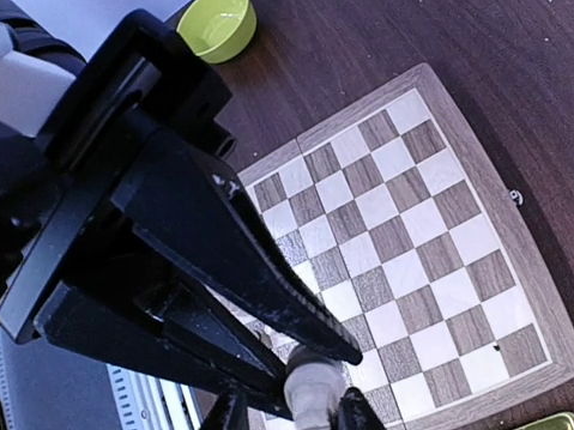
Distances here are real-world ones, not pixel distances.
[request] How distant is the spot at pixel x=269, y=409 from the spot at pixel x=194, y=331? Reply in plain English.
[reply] The segment joining the spot at pixel x=194, y=331 and the spot at pixel x=269, y=409 has a length of 3.7 cm.
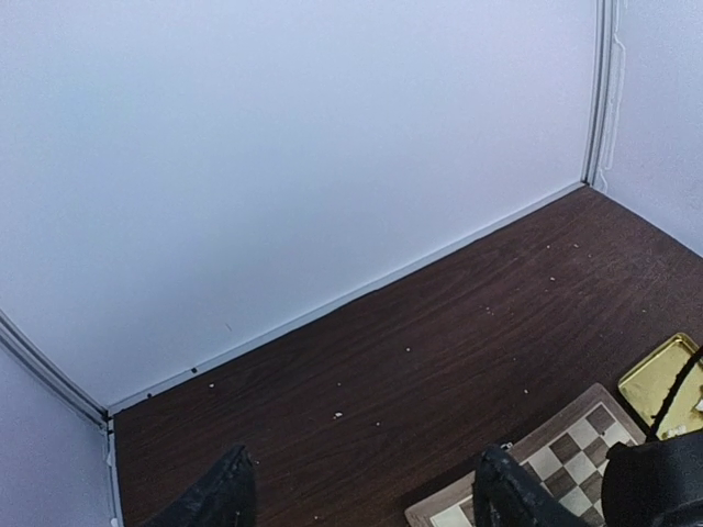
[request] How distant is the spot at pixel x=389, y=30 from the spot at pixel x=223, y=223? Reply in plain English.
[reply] The segment joining the spot at pixel x=223, y=223 and the spot at pixel x=389, y=30 has a length of 34.7 cm.
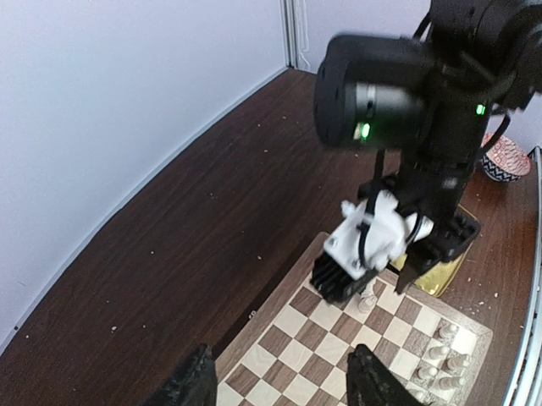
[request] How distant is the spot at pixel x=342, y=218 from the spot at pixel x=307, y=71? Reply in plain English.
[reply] The segment joining the spot at pixel x=307, y=71 and the spot at pixel x=342, y=218 has a length of 49.5 cm.
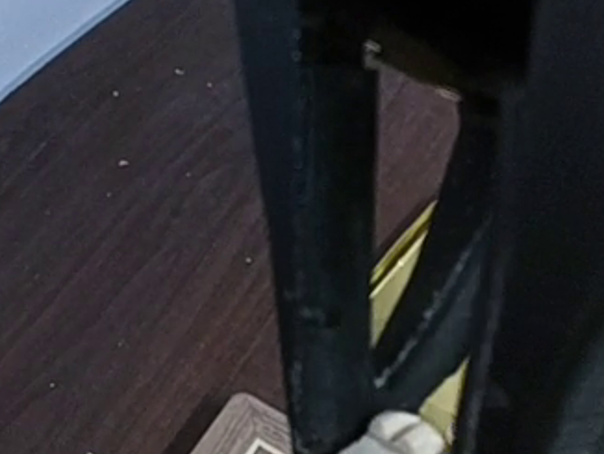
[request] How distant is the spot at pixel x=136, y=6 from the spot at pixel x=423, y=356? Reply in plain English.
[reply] The segment joining the spot at pixel x=423, y=356 and the spot at pixel x=136, y=6 has a length of 60.2 cm.
